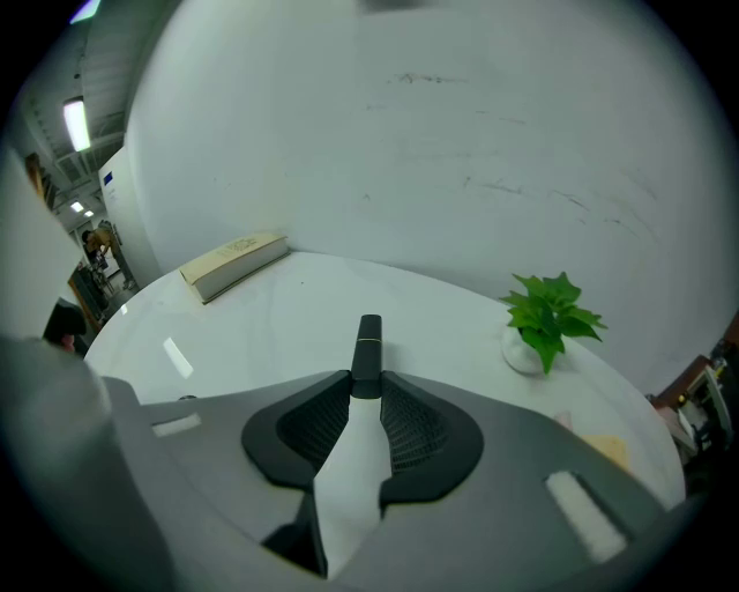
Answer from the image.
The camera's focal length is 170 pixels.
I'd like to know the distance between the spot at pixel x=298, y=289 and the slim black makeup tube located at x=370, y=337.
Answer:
About 7.4 inches, straight-line.
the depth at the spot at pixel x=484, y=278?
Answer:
Its depth is about 11.1 inches.
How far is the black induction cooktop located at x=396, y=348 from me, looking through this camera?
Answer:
I can't find the black induction cooktop in this picture.
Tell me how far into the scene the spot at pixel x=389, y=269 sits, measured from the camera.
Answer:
Estimated at 12.7 inches.
